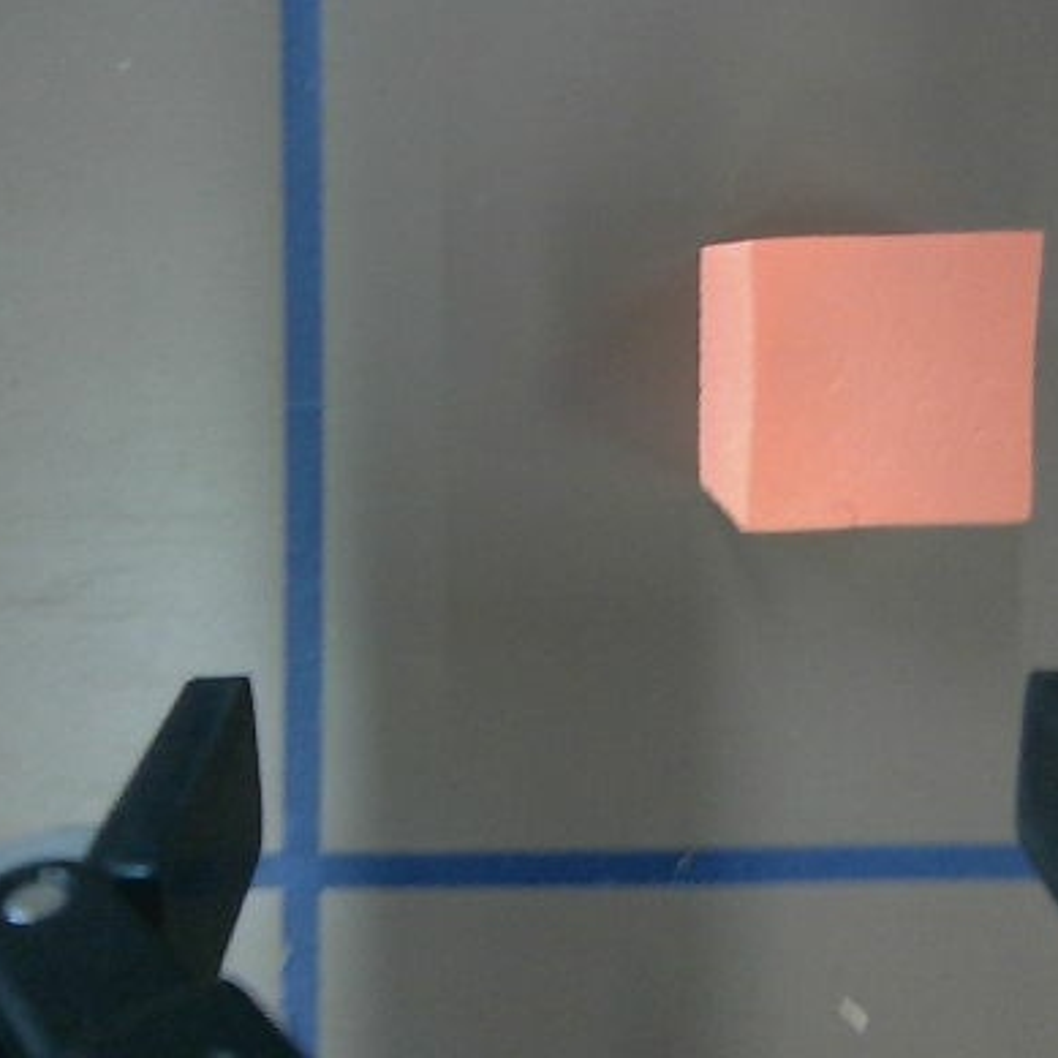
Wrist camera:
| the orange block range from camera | 262 mm |
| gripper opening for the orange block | 77 mm |
